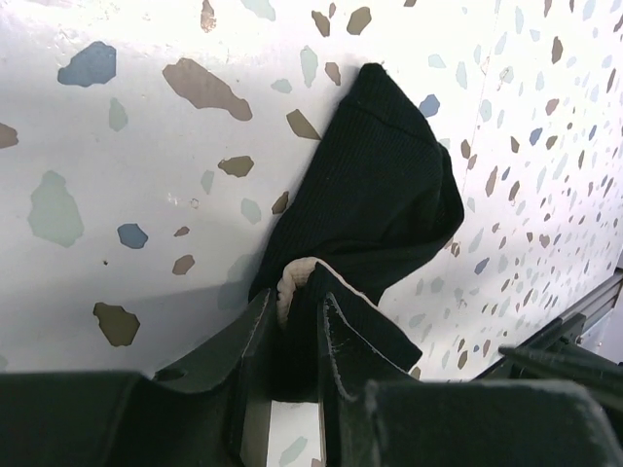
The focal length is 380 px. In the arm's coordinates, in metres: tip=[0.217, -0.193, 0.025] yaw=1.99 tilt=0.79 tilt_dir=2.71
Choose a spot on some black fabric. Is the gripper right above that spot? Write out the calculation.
Black fabric: at (375, 209)
Spot straight below the gripper: (296, 299)
Gap right in the picture ≈ 0.045 m
Gap up in the picture ≈ 0.028 m
Picture right, in the arm's axes = (cos(yaw), sin(yaw)) = (cos(1.99), sin(1.99)) = (-0.407, 0.913)
Picture up, in the arm's axes = (-sin(yaw), cos(yaw)) = (-0.913, -0.407)
Move = gap right * picture right + gap up * picture up = 0.045 * (-0.407, 0.913) + 0.028 * (-0.913, -0.407) = (-0.044, 0.030) m
New position = tip + move = (0.217, -0.193) + (-0.044, 0.030) = (0.173, -0.163) m
Length of the move = sqrt((-0.044)^2 + 0.030^2) = 0.053 m
Lined up (within 0.02 m)? 0.053 >= 0.02, so no
